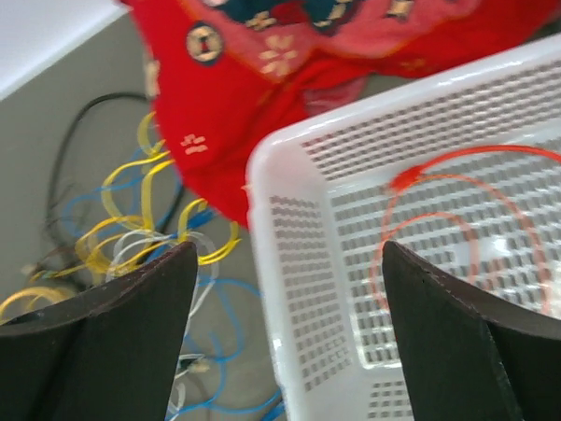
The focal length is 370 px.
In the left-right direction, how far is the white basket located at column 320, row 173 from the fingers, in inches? right: 1.0 inches
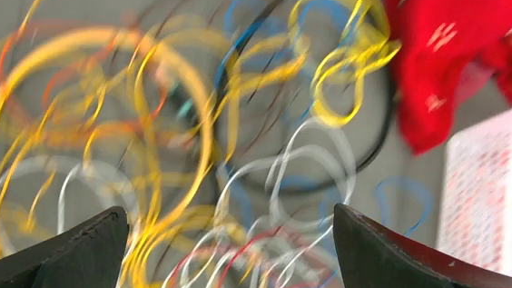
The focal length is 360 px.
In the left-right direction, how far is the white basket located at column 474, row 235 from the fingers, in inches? right: 11.0 inches
